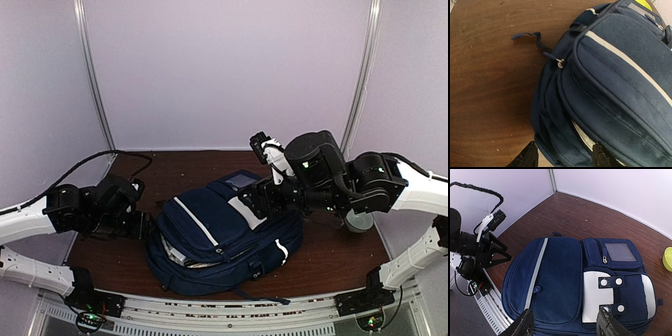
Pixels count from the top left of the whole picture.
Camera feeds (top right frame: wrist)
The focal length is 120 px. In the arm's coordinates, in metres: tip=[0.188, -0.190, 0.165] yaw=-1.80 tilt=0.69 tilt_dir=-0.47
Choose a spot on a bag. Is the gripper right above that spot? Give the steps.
Bag: at (616, 87)
Going straight down, the gripper lands at: (558, 138)
Offset right in the picture: about 0.046 m
Offset up in the picture: about 0.053 m
Picture right, in the arm's axes = (cos(yaw), sin(yaw)) = (cos(-1.80), sin(-1.80)) = (-0.227, -0.974)
Picture up, in the arm's axes = (-sin(yaw), cos(yaw)) = (0.974, -0.227)
Move = offset right * picture right + offset up * picture up = 0.046 * (-0.227, -0.974) + 0.053 * (0.974, -0.227) = (0.041, -0.057) m
Goal = tip + move = (0.188, -0.190) + (0.041, -0.057) = (0.229, -0.247) m
Distance to move = sqrt(0.041^2 + (-0.057)^2) = 0.070 m
Lined up (within 0.02 m)? 0.070 >= 0.02, so no
